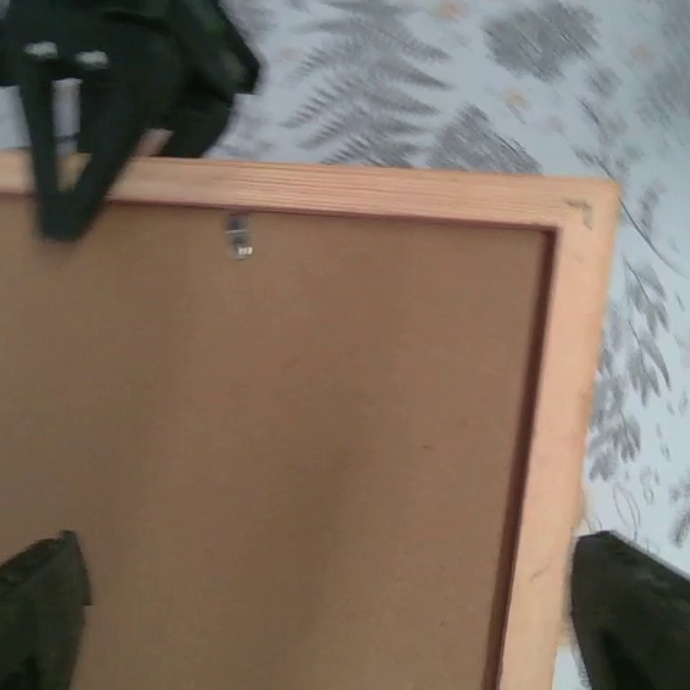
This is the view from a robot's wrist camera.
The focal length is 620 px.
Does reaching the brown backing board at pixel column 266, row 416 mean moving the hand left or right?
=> left
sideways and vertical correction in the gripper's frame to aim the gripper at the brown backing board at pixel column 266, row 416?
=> 0.019 m to the left, 0.037 m down
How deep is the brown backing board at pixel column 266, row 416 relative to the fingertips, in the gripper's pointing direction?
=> 0.105 m
